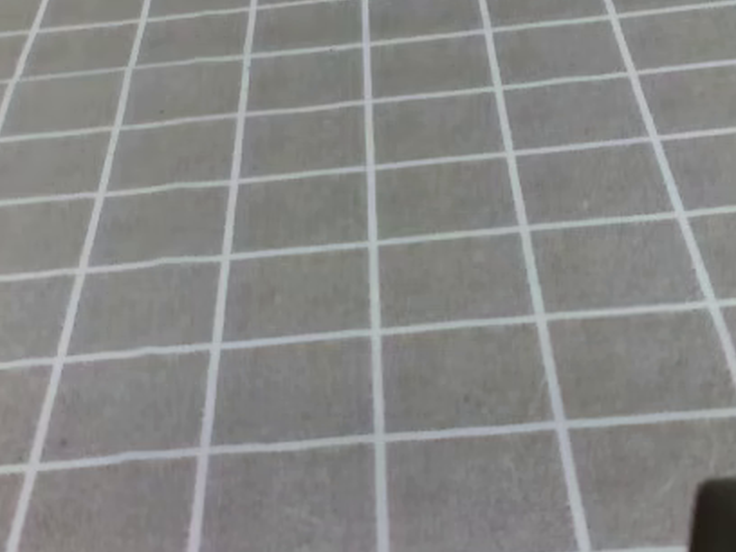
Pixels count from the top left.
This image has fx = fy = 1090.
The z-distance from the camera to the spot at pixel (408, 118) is 50.4 cm.
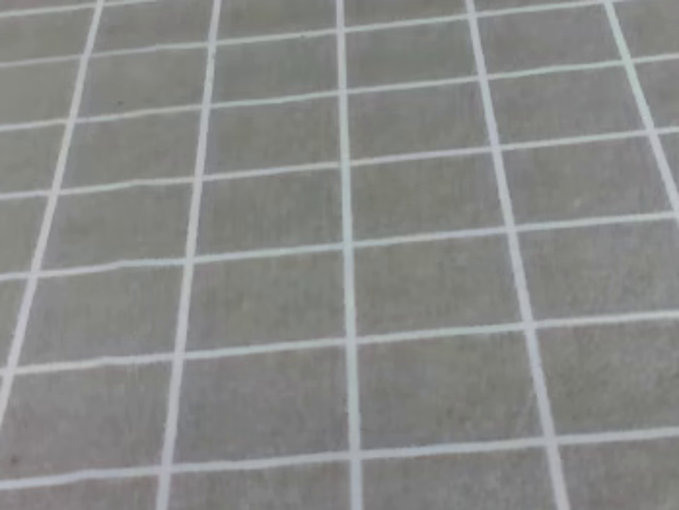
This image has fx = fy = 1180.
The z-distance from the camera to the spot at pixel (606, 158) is 46.8 cm.
